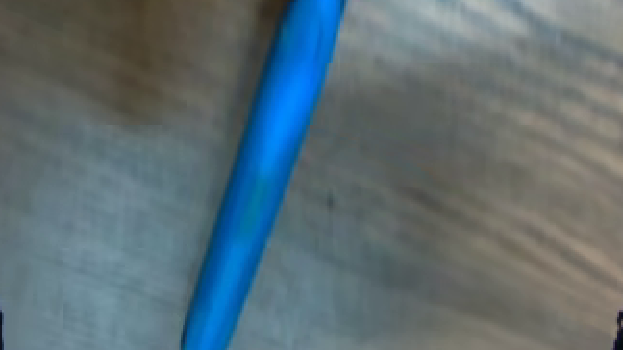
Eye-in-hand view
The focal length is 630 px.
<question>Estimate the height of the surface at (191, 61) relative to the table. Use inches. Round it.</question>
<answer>0</answer>
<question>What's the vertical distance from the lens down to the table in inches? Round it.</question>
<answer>5</answer>
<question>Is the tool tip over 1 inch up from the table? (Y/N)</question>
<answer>Y</answer>
